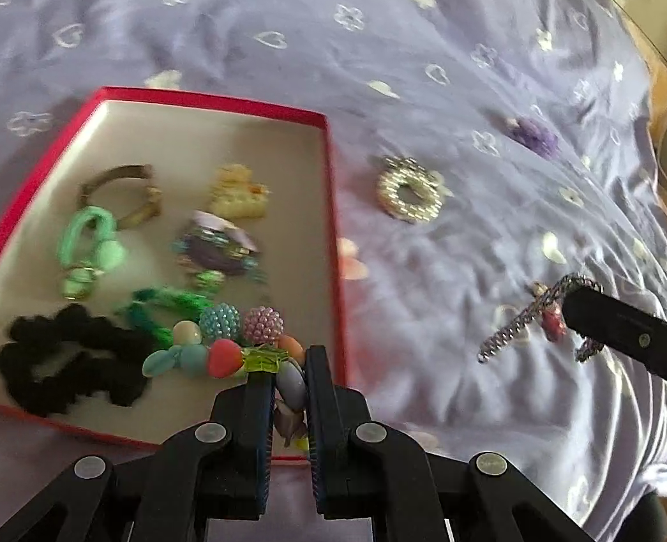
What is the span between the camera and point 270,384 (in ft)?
0.331

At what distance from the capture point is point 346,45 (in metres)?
0.458

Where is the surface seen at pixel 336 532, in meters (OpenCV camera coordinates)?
(0.005, 0.111, 0.141)

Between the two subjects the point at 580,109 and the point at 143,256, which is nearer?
the point at 143,256

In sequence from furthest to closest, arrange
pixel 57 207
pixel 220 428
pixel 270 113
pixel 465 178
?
pixel 465 178 → pixel 270 113 → pixel 57 207 → pixel 220 428

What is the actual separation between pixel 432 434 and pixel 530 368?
10.5 centimetres

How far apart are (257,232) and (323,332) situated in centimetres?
8.5

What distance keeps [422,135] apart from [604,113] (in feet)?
1.909

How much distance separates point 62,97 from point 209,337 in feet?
1.055

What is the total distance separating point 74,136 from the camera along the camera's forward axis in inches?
9.93

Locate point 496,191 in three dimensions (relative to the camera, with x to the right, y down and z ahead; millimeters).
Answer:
(174, -81, 387)

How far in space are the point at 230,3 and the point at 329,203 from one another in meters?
0.343

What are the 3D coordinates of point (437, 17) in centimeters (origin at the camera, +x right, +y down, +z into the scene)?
(17.6, -39.3, 51.4)

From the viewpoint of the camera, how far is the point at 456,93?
19.87 inches

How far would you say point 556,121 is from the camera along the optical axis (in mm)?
626

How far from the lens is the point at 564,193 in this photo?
454 millimetres

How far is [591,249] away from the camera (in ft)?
1.300

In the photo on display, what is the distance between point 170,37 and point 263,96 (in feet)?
0.467

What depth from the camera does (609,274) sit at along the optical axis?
38.3cm

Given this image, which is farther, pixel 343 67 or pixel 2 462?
pixel 343 67

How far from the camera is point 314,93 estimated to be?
1.263ft

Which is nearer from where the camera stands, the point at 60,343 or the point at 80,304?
the point at 60,343

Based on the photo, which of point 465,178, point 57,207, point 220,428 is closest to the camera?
point 220,428
